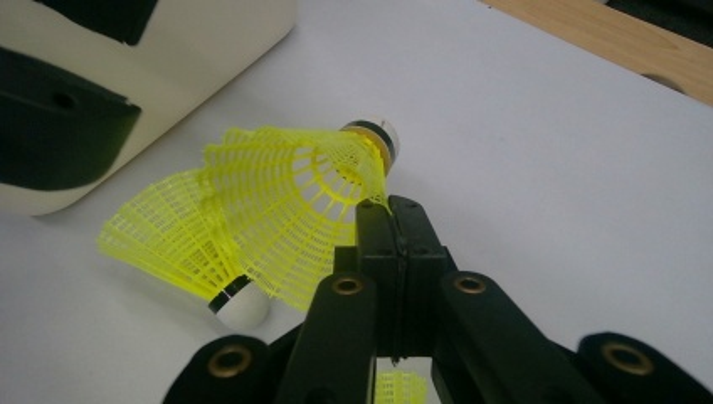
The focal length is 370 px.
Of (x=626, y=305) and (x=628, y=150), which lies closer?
(x=626, y=305)

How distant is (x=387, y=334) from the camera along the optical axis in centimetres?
7.9

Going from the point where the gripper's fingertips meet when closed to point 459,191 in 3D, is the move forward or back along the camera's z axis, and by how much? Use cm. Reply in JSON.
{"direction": "forward", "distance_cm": 12.3}

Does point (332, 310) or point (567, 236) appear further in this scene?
point (567, 236)

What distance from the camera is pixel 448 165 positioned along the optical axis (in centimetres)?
24.3

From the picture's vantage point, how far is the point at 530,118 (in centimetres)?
26.3

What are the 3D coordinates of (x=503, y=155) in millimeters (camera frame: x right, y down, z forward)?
(100, -31, 248)

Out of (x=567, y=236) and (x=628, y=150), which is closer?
(x=567, y=236)

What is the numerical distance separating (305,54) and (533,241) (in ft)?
0.70

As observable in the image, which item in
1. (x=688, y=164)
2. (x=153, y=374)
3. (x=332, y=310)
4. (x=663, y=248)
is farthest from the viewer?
(x=688, y=164)

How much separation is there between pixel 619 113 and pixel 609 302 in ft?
0.47

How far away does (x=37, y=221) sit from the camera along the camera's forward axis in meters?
0.22

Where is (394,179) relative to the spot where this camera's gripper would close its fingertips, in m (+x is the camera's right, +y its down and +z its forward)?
(0.016, -0.021, 0.126)

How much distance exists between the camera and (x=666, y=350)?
0.19 metres

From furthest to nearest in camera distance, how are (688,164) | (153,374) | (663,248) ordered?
(688,164)
(663,248)
(153,374)

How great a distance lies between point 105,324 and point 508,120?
0.28 meters

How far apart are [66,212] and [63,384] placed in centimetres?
9.9

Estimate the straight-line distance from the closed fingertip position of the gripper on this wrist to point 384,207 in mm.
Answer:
7

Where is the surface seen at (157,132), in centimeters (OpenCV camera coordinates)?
(-12.8, -4.5, 23.5)

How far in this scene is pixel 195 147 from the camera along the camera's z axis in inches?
9.68

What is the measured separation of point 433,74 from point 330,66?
3.11 inches

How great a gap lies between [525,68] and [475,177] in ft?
0.37

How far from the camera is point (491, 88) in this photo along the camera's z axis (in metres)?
0.27

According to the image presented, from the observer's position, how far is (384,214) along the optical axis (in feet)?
0.32

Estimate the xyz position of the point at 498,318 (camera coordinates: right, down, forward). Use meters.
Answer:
(0.024, 0.020, 0.061)

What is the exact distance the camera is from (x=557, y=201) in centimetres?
23.3

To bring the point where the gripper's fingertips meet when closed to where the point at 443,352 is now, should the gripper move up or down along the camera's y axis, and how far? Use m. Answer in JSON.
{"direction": "down", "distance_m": 0.024}
